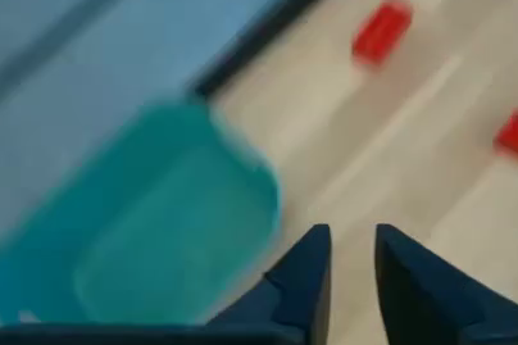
What camera-frame translation would place the teal bin at 146,237 exactly where the red block at 386,26 is (left/right, up/down, forward/back)? -> 22.2 centimeters to the right, then 20.2 centimeters up, then 3.4 centimeters forward
Is the red block at 386,26 narrow enough to fit in the gripper, which opens to 6 centimeters? Yes or no? -> Yes
